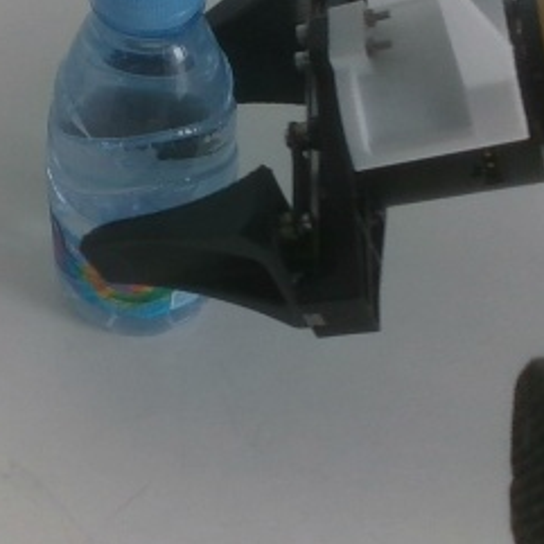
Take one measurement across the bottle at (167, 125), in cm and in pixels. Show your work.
Physical size: about 5.8 cm
Opposite edges: (48, 125), (235, 125)
Size in pixels = 235 - 48 = 187 px
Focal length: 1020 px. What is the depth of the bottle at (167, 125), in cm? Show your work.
Depth = focal length * physical size / size in pixels = 1020 * 5.8 / 187 = 31.6 cm
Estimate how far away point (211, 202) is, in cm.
30.0
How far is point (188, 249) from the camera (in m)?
0.30
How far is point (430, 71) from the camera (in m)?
0.26
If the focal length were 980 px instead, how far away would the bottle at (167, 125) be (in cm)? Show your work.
Depth = focal length * physical size / size in pixels = 980 * 5.8 / 187 = 30.4 cm
